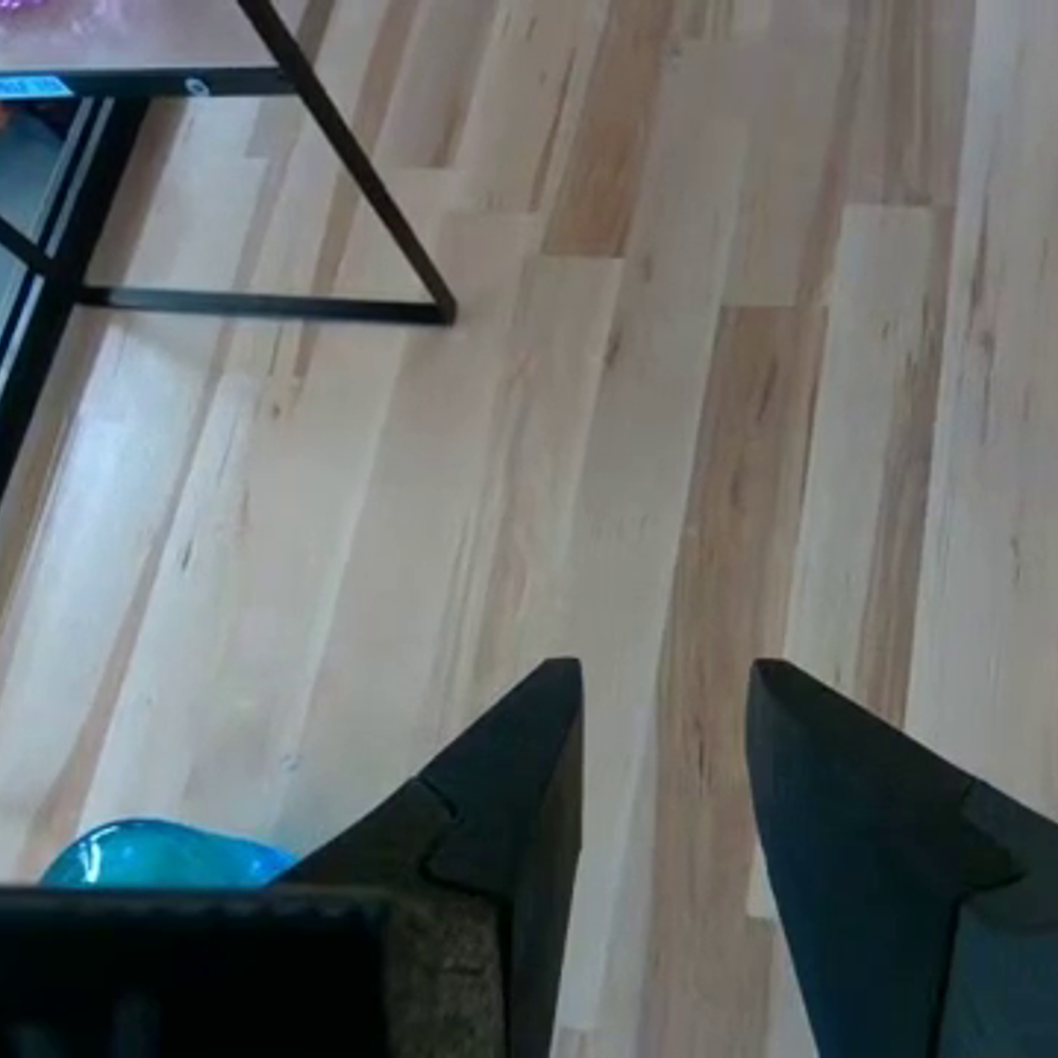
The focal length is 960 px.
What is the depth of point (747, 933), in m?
0.32
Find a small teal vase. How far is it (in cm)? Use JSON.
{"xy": [136, 853], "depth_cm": 28.5}
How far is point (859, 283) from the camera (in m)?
0.38
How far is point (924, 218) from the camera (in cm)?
38.1
